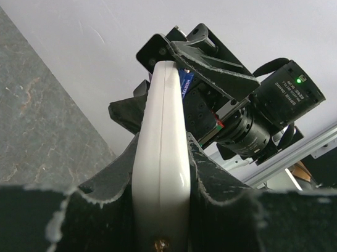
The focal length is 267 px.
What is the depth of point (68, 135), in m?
0.64
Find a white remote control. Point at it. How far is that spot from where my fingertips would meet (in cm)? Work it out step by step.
Where the fingertips would meet: pixel (164, 139), depth ~ 14.9 cm
White remote control: pixel (162, 160), depth ~ 7.9 cm
Forward = object depth - fingertip depth = 7.9 - 14.9 = -7.0 cm
Right of the fingertips ~ 0.0 cm
Down from the fingertips ~ -0.3 cm
Distance = sqrt(forward**2 + right**2 + down**2) = sqrt((-7.0)**2 + 0.0**2 + (-0.3)**2) = 7.0 cm
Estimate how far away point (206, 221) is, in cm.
4.9
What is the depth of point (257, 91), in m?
0.29
